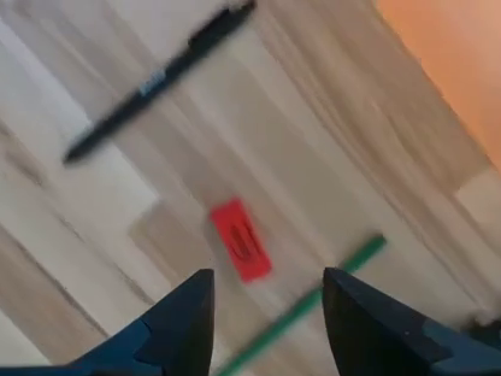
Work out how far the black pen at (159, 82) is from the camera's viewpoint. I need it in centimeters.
22.9

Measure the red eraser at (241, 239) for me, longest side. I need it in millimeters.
51

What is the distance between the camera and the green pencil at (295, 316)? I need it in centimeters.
24.7

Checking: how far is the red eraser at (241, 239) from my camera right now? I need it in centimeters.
23.9

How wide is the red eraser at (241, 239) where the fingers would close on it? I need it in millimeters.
21

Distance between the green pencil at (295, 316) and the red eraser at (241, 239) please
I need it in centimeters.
6.1

